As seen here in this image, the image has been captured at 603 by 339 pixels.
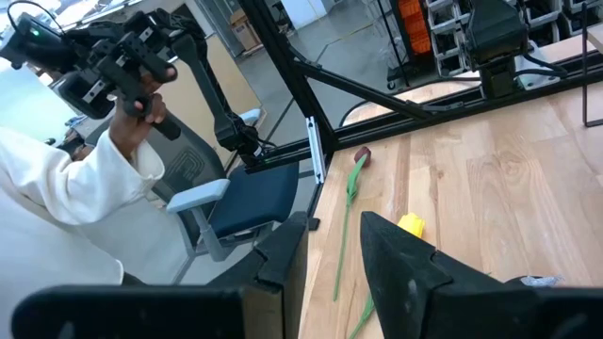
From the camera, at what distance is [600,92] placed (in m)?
0.478

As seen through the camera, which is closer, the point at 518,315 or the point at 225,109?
the point at 518,315

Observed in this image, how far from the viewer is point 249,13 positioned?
575mm

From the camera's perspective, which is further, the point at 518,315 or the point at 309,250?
the point at 309,250

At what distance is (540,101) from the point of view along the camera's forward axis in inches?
20.76

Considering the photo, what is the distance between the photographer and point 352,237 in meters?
0.508

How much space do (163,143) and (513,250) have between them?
1419mm

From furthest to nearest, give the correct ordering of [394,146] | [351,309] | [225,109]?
[225,109] > [394,146] > [351,309]

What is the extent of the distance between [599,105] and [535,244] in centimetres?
27.6

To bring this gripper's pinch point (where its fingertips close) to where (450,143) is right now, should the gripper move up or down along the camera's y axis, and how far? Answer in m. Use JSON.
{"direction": "up", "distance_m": 0.069}

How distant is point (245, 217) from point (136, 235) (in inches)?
94.19

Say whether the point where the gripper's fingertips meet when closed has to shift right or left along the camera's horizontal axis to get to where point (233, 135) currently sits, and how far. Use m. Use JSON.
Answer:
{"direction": "left", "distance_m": 0.189}

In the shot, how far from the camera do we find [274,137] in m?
3.162

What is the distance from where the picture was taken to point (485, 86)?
564 millimetres

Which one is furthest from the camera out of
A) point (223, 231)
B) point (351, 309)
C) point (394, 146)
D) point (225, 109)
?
point (223, 231)

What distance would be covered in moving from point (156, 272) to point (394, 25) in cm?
273.8

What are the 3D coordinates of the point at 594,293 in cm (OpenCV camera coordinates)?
(3.3, 1.4, 3.4)

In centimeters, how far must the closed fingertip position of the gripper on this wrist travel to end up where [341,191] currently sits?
51.0

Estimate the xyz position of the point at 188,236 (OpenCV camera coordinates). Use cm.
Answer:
(-49.2, 28.6, 131.2)

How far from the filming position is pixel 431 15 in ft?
6.406

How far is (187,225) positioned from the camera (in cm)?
128.0

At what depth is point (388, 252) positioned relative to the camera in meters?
0.075

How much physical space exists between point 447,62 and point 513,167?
1923 mm

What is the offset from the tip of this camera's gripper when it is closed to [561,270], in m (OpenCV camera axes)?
(0.269, 0.089, 0.215)

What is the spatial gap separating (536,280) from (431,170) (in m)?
0.266

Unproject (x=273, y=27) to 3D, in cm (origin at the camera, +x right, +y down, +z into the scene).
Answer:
(-5.5, -27.8, 58.6)
